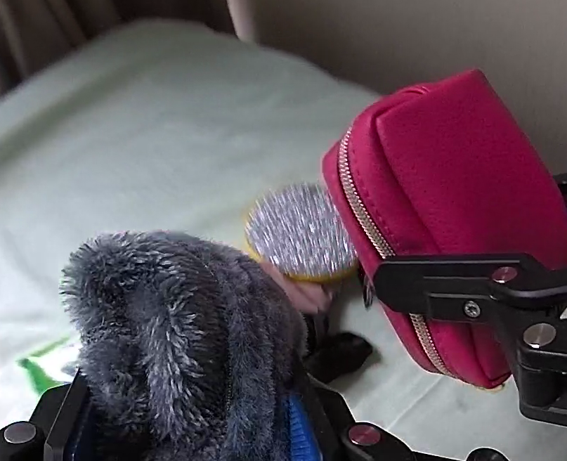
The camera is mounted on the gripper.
Taking depth into account, what's the distance between the spot at pixel x=372, y=383 and the spot at pixel x=451, y=204?
[A] 194 millimeters
[B] 124 millimeters
Answer:
A
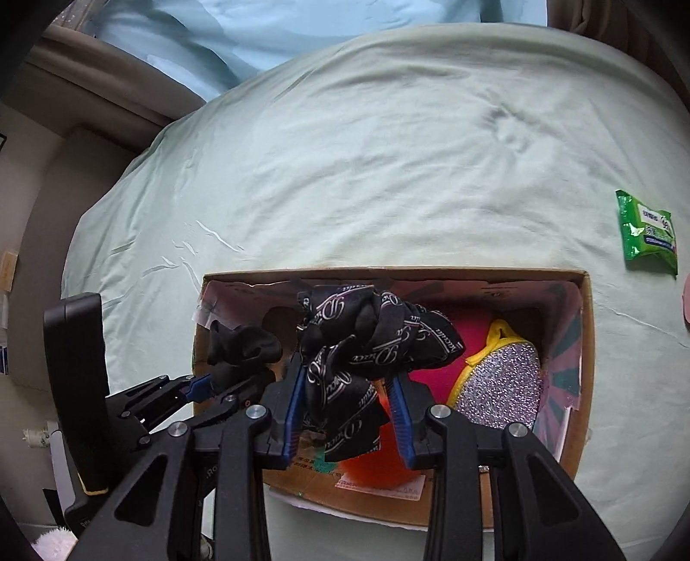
Taking depth into account, what's the distance between the spot at pixel x=541, y=291 and the spot at pixel x=256, y=222?
[A] 348 millimeters
[B] 739 millimeters
Answer:
A
